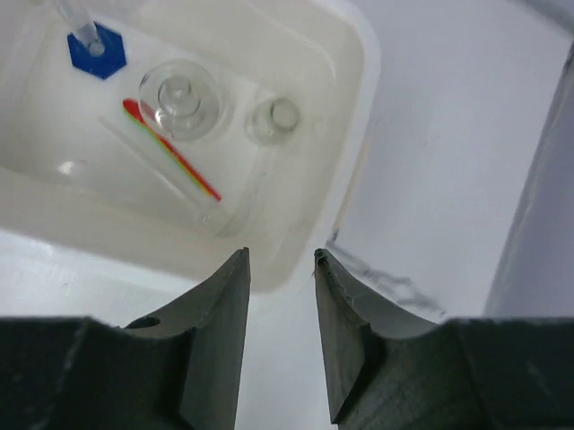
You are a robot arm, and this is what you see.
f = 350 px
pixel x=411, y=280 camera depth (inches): 19
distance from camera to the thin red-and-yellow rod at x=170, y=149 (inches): 15
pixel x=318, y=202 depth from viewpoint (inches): 10
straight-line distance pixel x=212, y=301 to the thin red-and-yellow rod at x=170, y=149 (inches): 13
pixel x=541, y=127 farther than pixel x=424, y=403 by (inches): 19
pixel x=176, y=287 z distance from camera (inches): 9
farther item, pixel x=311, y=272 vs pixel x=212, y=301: pixel x=311, y=272
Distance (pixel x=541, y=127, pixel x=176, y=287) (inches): 22
